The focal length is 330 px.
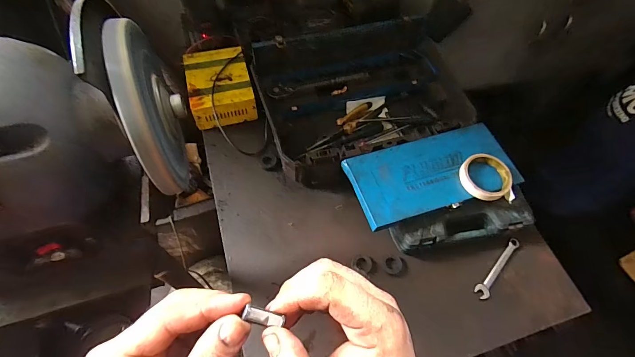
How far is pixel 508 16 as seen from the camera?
3.588 ft

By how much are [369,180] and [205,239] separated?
2.427 feet

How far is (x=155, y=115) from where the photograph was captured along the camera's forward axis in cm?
23.7

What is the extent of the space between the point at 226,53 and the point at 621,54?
158.8 centimetres

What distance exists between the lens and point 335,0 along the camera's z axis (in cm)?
91.5

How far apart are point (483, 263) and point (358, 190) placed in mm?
287

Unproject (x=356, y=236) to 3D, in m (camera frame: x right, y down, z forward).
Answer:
(0.078, 0.115, 0.654)

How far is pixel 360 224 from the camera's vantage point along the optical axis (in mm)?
660

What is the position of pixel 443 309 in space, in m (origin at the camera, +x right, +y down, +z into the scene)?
(0.235, 0.245, 0.615)

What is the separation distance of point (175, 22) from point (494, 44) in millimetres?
1118

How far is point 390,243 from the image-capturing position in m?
0.649

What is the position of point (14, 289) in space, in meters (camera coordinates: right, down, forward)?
(-0.293, 0.107, 0.320)

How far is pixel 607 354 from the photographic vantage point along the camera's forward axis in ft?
4.305

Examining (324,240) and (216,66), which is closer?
(324,240)

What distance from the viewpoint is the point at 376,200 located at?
0.606m

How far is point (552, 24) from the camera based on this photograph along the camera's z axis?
1.089 metres

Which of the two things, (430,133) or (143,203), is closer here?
(143,203)

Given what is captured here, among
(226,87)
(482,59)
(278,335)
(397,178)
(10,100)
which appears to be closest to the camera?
(278,335)

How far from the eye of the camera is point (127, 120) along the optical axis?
21.1cm

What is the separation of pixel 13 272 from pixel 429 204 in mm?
574

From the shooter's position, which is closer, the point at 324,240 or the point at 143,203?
the point at 143,203

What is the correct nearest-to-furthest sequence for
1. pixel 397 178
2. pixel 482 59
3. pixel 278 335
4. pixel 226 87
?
1. pixel 278 335
2. pixel 397 178
3. pixel 226 87
4. pixel 482 59

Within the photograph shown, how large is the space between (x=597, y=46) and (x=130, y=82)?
1782 millimetres
